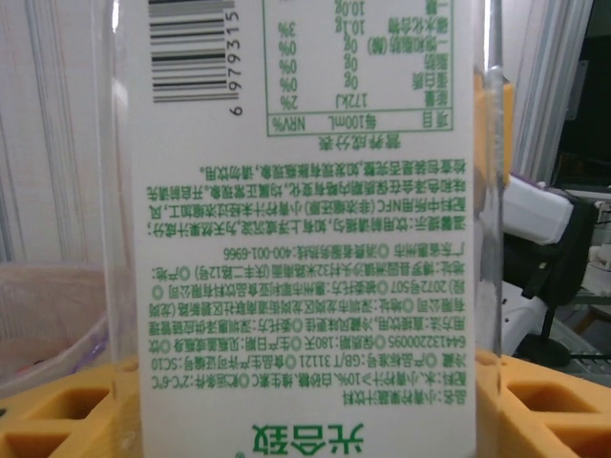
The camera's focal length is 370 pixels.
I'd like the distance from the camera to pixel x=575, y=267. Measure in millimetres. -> About 427 millimetres from the camera.
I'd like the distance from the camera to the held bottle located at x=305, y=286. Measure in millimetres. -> About 55 millimetres from the camera.
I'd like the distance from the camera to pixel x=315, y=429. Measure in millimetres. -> About 55 millimetres from the camera.
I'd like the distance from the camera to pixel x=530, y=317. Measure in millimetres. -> About 436 millimetres from the camera.
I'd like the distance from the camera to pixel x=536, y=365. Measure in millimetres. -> About 76 millimetres from the camera.
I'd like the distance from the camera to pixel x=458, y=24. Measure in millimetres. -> About 51 millimetres from the camera.
